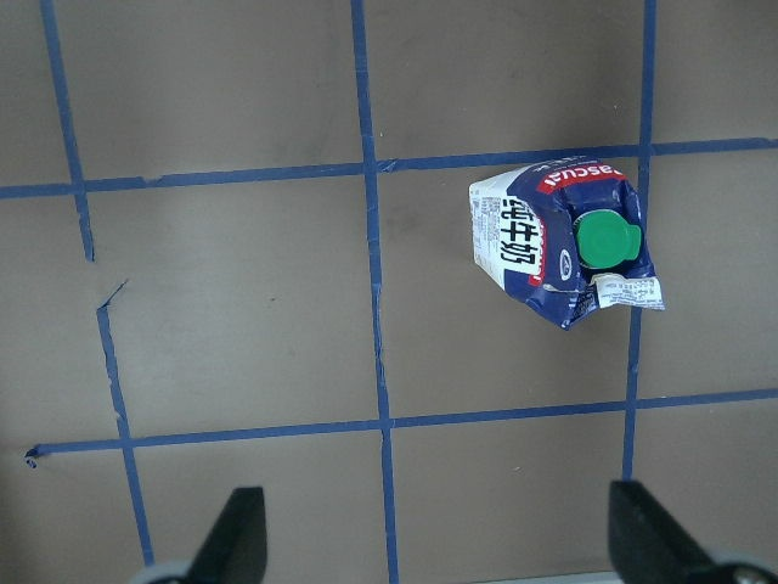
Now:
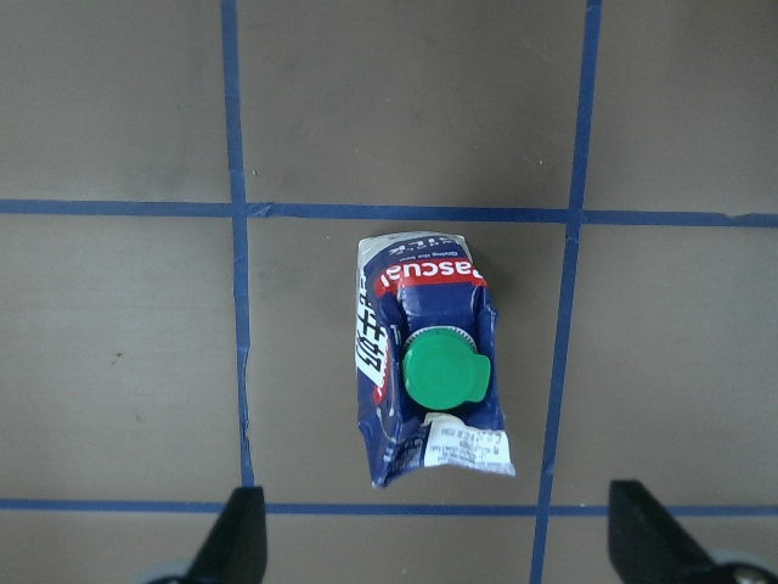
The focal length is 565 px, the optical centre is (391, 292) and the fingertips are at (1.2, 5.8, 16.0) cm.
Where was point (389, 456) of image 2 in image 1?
[574, 304]
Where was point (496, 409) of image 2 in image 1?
[647, 263]
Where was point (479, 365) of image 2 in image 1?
[633, 232]
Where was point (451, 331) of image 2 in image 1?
[607, 212]
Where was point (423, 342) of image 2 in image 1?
[589, 221]
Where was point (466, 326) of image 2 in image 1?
[616, 208]
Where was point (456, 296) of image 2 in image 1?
[606, 188]
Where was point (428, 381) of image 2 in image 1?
[597, 248]
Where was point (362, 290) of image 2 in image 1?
[506, 208]
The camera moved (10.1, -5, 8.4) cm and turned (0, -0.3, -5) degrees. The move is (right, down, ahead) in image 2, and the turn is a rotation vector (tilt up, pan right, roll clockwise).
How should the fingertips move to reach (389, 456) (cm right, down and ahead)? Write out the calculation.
Match in image 1: (574, 304)
Lens distortion: small
Corrected for the turn = (574, 304) rotated by (0, 0.3, 5) degrees = (576, 320)
Disparity in x = 576 − 389 = 187 px
Pixels from centre = 576 − 391 = 185 px
Depth = (focal length × move right − pixels from centre × move ahead) ÷ disparity = (565 × 10.1 − 185 × 8.4) ÷ 187 = (5706.5 − 1554) ÷ 187 = 4152.5 ÷ 187 = 22.2 cm
Right of the camera = (x − centre x) × depth ÷ focal length = (389 − 391) × 22.2 ÷ 565 = -0.1 cm
Down from the camera = (y − centre y) × depth ÷ focal length = (456 − 292) × 22.2 ÷ 565 = 6.4 cm
Offset = (right, down, depth) − fingertips = (-0.1, 6.4, 22.2) − (1.2, 5.8, 16.0) = (-1.3, 0.6, 6.2) cm
Between the fingers? no
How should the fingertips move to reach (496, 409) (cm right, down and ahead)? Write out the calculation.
Match in image 1: (647, 263)
Lens distortion: small
Corrected for the turn = (647, 263) rotated by (0, 0.3, 5) degrees = (652, 286)
Disparity in x = 652 − 496 = 156 px
Pixels from centre = 652 − 391 = 261 px
Depth = (focal length × move right − pixels from centre × move ahead) ÷ disparity = (565 × 10.1 − 261 × 8.4) ÷ 156 = (5706.5 − 2192.4) ÷ 156 = 3514.1 ÷ 156 = 22.5 cm
Right of the camera = (x − centre x) × depth ÷ focal length = (496 − 391) × 22.5 ÷ 565 = 4.2 cm
Down from the camera = (y − centre y) × depth ÷ focal length = (409 − 292) × 22.5 ÷ 565 = 4.7 cm
Offset = (right, down, depth) − fingertips = (4.2, 4.7, 22.5) − (1.2, 5.8, 16.0) = (3.0, -1.1, 6.5) cm
Between the fingers? no
